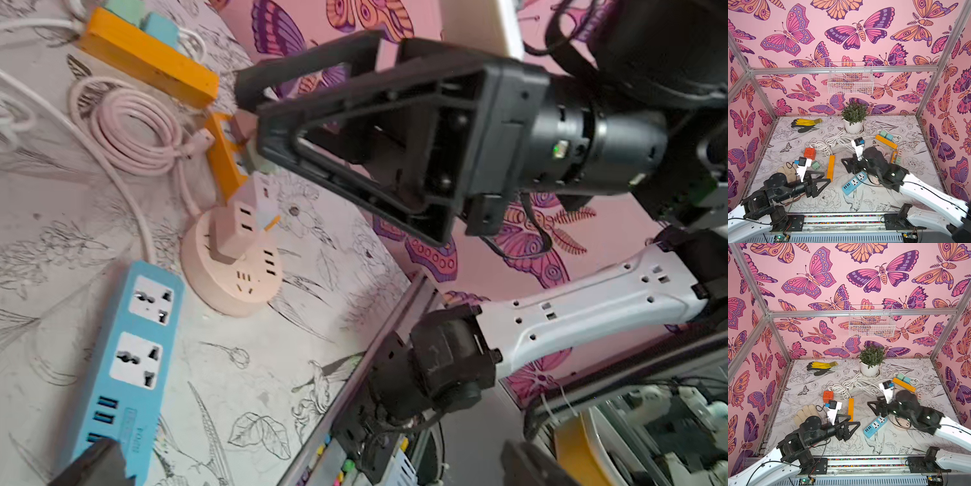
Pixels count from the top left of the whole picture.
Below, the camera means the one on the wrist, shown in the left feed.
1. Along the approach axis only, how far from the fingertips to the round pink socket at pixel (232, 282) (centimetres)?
The remaining forward travel before the fingers are even with the round pink socket at pixel (232, 282) is 28 centimetres.
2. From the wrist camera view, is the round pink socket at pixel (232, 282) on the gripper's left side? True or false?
true
